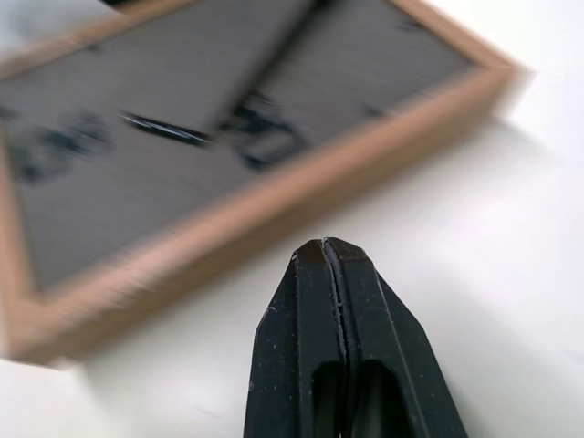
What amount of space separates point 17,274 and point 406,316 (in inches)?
4.24

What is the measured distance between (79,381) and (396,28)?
175 millimetres

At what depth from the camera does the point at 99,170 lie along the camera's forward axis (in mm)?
128

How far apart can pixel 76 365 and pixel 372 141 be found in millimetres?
120

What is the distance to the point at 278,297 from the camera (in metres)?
0.071

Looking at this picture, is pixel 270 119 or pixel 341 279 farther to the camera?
pixel 270 119

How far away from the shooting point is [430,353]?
62 millimetres

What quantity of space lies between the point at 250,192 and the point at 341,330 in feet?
0.203

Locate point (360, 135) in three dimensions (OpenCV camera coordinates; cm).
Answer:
(2.5, -2.8, 12.1)

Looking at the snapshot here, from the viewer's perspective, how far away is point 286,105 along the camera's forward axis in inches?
5.19

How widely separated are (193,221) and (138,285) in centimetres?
2.4

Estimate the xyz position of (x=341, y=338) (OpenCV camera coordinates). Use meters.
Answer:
(0.009, 0.020, 0.061)

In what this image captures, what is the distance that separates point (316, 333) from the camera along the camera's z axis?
0.061 m

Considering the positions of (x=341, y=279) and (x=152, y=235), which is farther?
(x=152, y=235)

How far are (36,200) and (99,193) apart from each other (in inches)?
0.94

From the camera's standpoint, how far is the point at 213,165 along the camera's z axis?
0.398 ft

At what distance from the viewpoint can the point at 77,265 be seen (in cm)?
10.4

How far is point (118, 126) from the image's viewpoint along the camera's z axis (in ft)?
0.451

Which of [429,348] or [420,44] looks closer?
[429,348]

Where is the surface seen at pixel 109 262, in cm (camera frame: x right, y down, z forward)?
(-5.2, 1.3, 10.4)

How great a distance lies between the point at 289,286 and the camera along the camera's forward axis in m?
0.072
